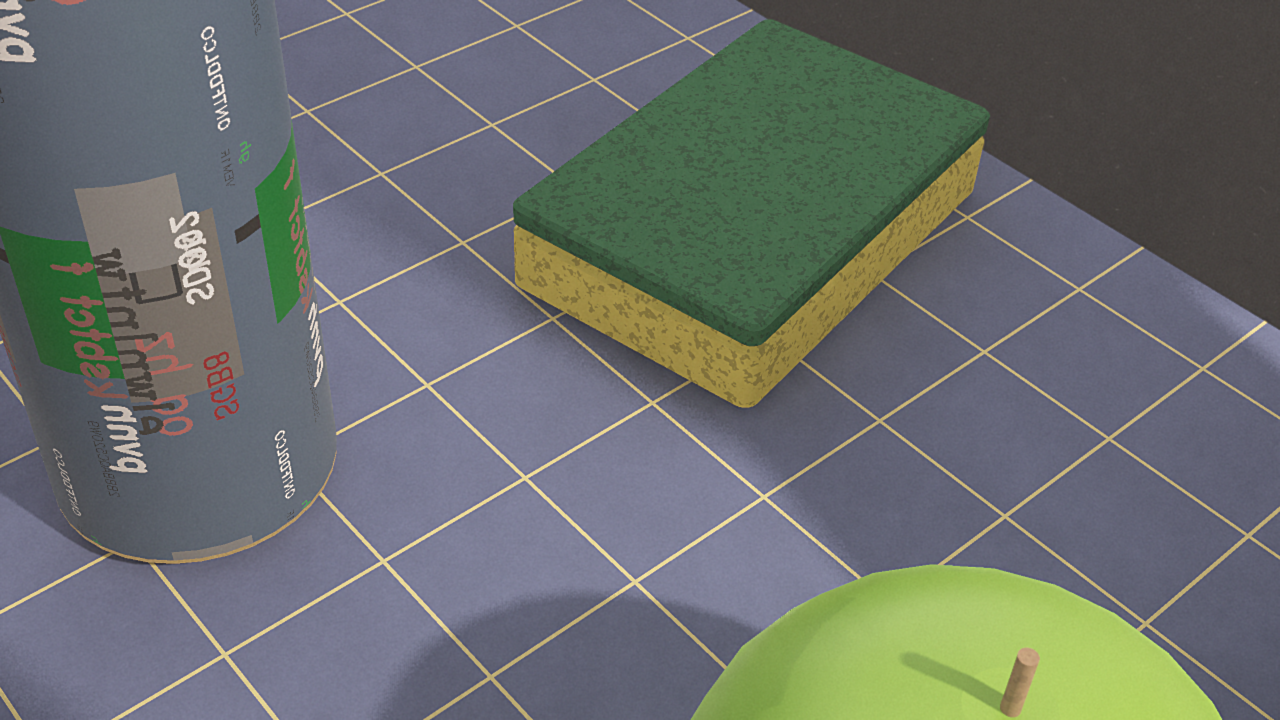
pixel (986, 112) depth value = 14.1 inches
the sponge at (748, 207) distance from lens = 12.9 inches
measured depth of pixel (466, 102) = 15.6 inches
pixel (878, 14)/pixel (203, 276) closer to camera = pixel (203, 276)
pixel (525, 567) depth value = 11.3 inches
